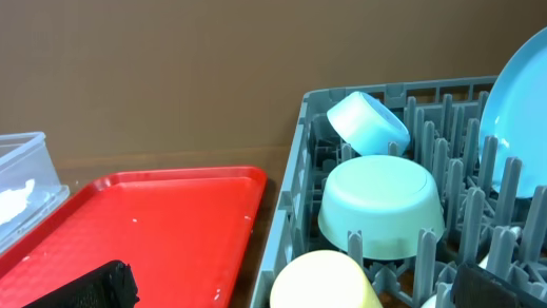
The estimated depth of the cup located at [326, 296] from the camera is 173 mm.
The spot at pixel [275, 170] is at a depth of 553 mm.
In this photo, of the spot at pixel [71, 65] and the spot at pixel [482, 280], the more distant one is the spot at pixel [71, 65].
